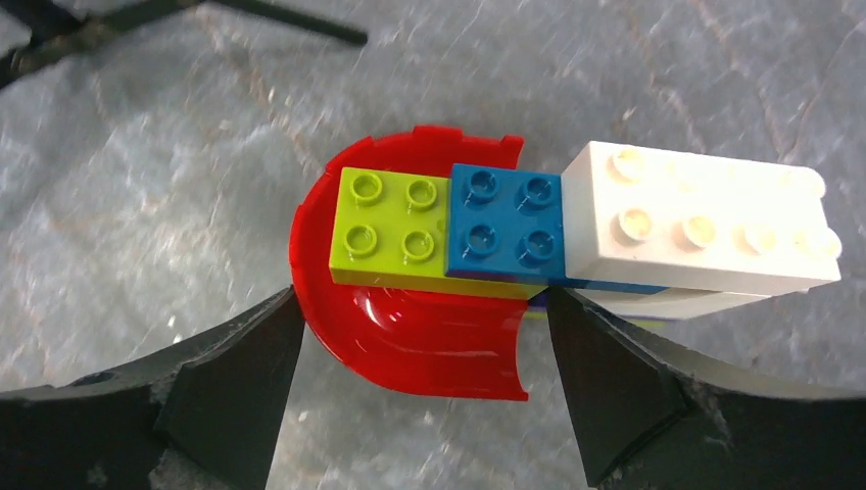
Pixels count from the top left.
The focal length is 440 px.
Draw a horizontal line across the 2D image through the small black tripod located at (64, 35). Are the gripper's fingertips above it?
No.
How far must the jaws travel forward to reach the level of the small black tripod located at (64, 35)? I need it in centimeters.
Roughly 7.2 centimeters ahead of the tips.
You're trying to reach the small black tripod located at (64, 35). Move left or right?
That's left.
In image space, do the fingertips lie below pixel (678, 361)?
No.
